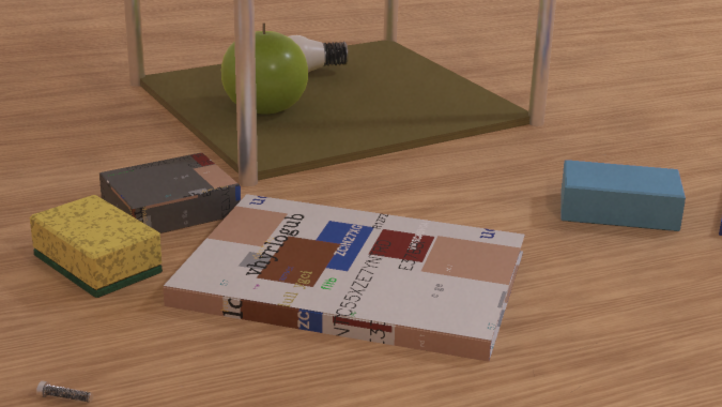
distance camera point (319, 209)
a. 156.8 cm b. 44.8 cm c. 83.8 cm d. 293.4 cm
c
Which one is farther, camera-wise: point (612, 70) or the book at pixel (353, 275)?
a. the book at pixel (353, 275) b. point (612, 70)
b
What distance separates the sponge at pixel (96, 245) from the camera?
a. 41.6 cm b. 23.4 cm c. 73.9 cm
c
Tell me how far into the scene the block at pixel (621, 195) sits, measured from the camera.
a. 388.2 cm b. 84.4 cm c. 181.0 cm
b
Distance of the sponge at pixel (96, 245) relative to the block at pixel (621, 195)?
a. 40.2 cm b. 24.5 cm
a
